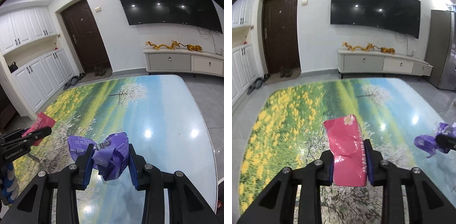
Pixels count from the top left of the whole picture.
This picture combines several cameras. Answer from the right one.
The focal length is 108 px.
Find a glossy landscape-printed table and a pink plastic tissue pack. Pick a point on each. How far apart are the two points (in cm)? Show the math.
Glossy landscape-printed table: at (286, 136), depth ≈ 20.9 cm
Pink plastic tissue pack: at (346, 145), depth ≈ 9.8 cm
Gap in the image plane ≈ 14.4 cm
Depth gap = 20.9 - 9.8 = 11.1 cm
Total distance = sqrt(gap in the image plane^2 + depth gap^2) = sqrt(14.4^2 + 11.1^2) = 18.2 cm
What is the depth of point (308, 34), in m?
1.162
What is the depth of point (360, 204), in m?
0.120
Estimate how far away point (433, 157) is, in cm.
17.2
